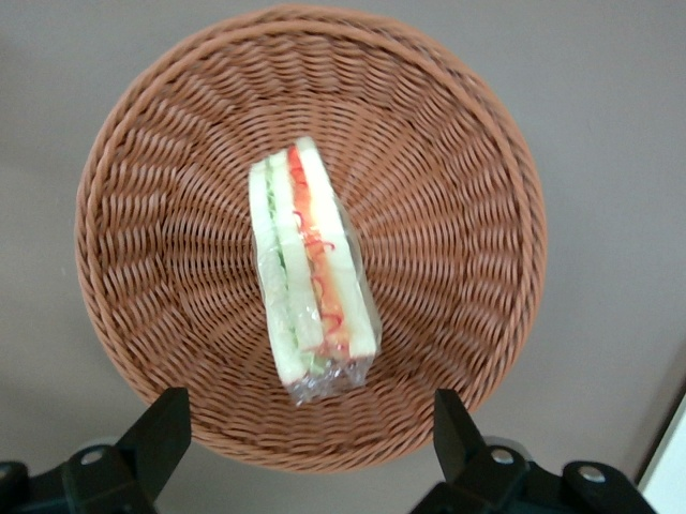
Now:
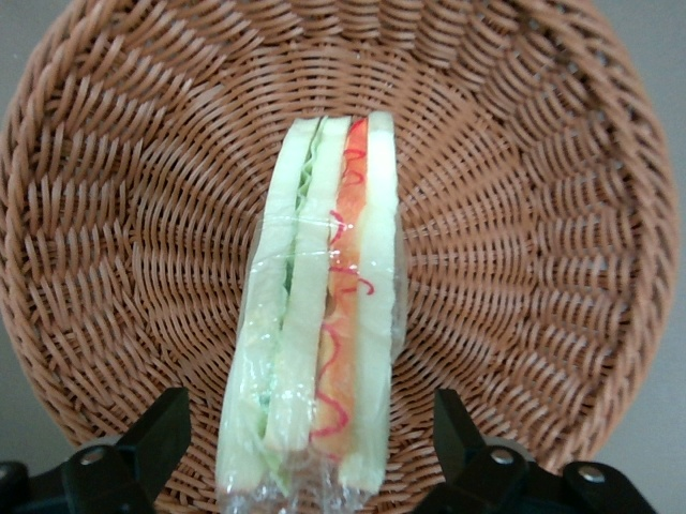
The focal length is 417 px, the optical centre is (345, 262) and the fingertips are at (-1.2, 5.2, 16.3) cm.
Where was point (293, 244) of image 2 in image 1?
[277, 240]
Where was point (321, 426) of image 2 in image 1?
[328, 328]
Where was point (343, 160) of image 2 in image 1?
[291, 177]
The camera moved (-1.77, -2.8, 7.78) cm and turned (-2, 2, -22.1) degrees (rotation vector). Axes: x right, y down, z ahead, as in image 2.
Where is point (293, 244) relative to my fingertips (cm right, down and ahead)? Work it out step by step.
In image 1: (277, 240)
Lens distortion: small
Without the rotation = (277, 240) rotated by (2, -2, 22.1) degrees = (278, 199)
Parallax in y = 199 - 244 = -45 px
Pixels from centre = 199 - 262 = -63 px
Depth = (focal length * move down - pixels from centre * move ahead) / parallax = (417 * (-2.8) - (-63) * 7.78) / (-45) = (-1167.6 - (-490.14)) / (-45) = -677.46 / (-45) = 15.1 cm
Right of the camera = (x - centre x) * depth / focal length = (293 - 345) * 15.1 / 417 = -1.9 cm
Down from the camera = (y - centre y) * depth / focal length = (244 - 262) * 15.1 / 417 = -0.7 cm
From the fingertips = (right, down, depth) - fingertips = (-1.9, -0.7, 15.1) - (-1.2, 5.2, 16.3) = (-0.7, -5.9, -1.2) cm
Between the fingers? no
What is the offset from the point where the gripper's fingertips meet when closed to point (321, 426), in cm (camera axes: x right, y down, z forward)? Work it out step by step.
In image 1: (328, 328)
Lens distortion: small
Without the rotation = (328, 328) rotated by (2, -2, 22.1) degrees = (293, 300)
Parallax in y = 300 - 426 = -126 px
Pixels from centre = 300 - 262 = 38 px
Depth = (focal length * move down - pixels from centre * move ahead) / parallax = (417 * (-2.8) - 38 * 7.78) / (-126) = (-1167.6 - 295.64) / (-126) = -1463.24 / (-126) = 11.6 cm
Right of the camera = (x - centre x) * depth / focal length = (321 - 345) * 11.6 / 417 = -0.7 cm
Down from the camera = (y - centre y) * depth / focal length = (426 - 262) * 11.6 / 417 = 4.6 cm
From the fingertips = (right, down, depth) - fingertips = (-0.7, 4.6, 11.6) - (-1.2, 5.2, 16.3) = (0.5, -0.6, -4.7) cm
Between the fingers? maybe
